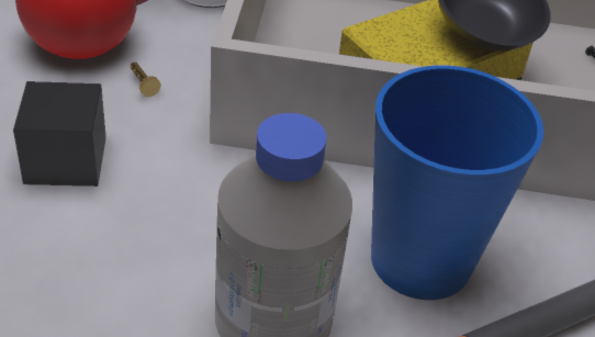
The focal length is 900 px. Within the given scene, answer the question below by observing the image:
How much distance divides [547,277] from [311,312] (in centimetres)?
15.8

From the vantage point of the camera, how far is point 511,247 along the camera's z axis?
1.721ft

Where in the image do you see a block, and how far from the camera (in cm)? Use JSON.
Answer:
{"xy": [60, 134], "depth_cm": 50.4}

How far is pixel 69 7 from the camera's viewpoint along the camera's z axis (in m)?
0.57

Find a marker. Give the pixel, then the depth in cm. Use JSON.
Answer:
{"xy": [540, 321], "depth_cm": 46.5}

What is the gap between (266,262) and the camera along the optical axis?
1.308 feet

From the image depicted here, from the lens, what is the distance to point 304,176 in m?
0.39

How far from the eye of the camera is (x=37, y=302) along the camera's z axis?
0.47 m

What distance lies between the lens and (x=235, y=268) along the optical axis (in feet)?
1.35

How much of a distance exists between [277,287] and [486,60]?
0.26m

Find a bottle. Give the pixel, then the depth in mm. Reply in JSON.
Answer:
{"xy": [280, 245], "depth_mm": 391}

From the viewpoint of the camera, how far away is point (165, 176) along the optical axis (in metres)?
0.55

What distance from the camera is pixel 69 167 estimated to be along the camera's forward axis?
521 millimetres

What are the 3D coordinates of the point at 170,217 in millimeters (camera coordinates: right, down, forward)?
(-73, 29, 520)

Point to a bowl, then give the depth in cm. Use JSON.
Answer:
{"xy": [492, 4], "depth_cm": 61.5}

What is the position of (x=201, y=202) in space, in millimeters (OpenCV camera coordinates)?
(-57, 20, 531)
